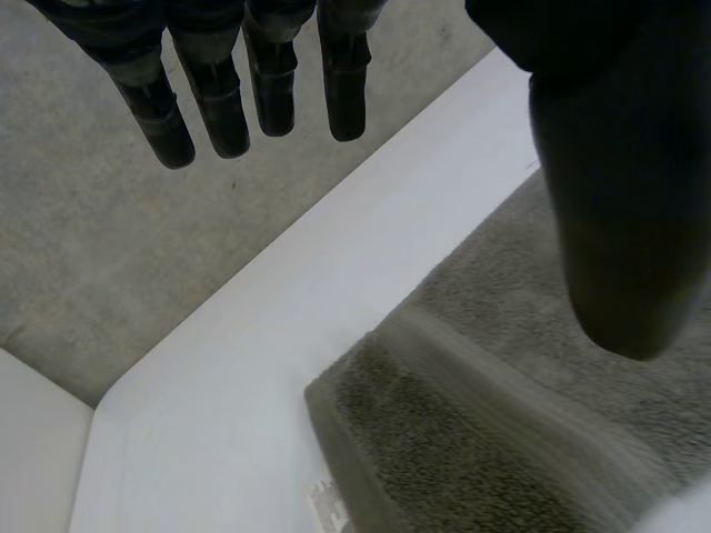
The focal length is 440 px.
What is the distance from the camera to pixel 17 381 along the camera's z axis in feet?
1.713

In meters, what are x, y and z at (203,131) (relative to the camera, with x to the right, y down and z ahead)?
(-0.208, -0.189, 0.590)

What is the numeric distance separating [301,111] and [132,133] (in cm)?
23.1

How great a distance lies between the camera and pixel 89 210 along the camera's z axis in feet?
1.840

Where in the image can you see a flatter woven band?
[499,410]

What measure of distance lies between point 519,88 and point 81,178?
22.49 inches

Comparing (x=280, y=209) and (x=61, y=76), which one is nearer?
(x=61, y=76)

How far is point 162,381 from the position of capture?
525mm

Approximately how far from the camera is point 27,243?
542 mm

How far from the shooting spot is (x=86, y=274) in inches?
22.73

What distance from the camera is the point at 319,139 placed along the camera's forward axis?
2.174 feet

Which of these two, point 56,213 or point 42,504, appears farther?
point 56,213

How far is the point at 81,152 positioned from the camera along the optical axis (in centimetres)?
54.1

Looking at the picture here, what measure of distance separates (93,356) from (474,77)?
70.9 centimetres

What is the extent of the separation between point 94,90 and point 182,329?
1.066ft

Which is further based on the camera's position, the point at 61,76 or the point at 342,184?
the point at 342,184

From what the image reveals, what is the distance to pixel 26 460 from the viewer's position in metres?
0.433

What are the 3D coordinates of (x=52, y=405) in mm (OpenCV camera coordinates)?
(-377, 169, 537)
